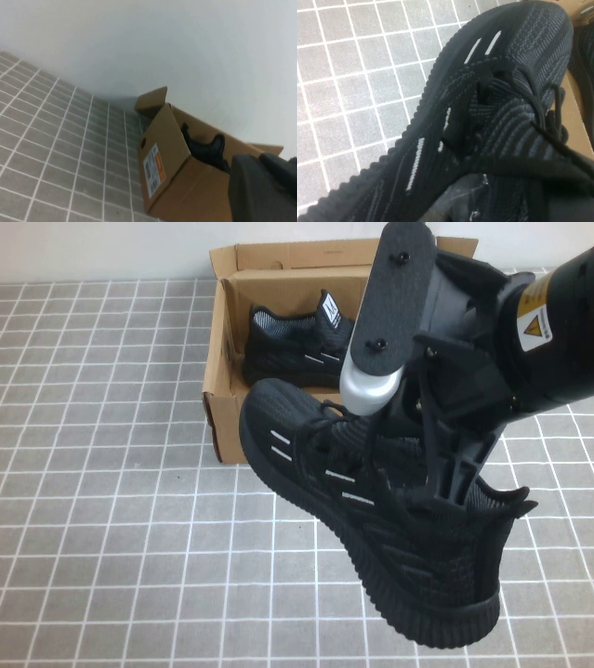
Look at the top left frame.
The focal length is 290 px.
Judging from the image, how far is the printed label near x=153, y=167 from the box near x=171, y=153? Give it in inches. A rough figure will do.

2 in.

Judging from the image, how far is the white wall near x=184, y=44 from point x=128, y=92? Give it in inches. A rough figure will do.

7 in.

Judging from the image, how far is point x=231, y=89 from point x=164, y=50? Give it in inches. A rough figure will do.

8 in.

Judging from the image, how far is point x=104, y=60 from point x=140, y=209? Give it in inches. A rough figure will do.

16 in.

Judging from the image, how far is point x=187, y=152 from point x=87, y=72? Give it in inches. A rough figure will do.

16 in.

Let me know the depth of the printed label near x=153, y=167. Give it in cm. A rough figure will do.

49 cm.

